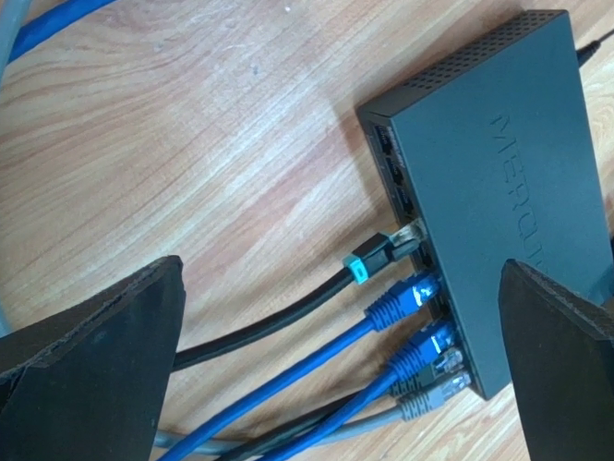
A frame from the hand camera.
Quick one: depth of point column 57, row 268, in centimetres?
20.9 centimetres.
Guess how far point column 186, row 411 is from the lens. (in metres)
0.249 metres.
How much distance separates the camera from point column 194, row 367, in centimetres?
24.4 centimetres.
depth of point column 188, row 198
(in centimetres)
22.1 centimetres.
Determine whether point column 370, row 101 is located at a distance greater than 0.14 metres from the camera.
Yes.
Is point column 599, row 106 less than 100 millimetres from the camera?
No.
